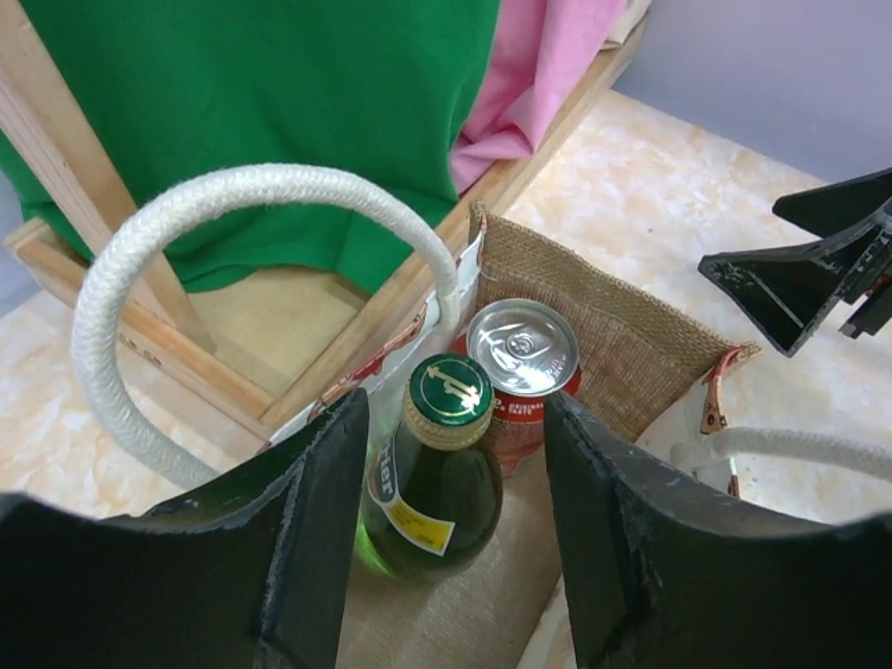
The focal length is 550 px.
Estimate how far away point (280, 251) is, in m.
0.393
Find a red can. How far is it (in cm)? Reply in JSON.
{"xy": [524, 344], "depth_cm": 25.6}
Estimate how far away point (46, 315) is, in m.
0.377
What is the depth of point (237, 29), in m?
0.263
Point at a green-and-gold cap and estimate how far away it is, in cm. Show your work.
Location: (448, 403)
Edges: (441, 449), (456, 354)
Size in the image = √((456 - 441)² + (449 - 354)²) = 96 px
Actual size ≈ 2.9 cm
Distance = focal length × actual size / size in the image = 550 × 2.9 / 96 = 16.6 cm
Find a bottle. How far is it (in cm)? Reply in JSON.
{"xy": [432, 494], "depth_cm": 20.0}
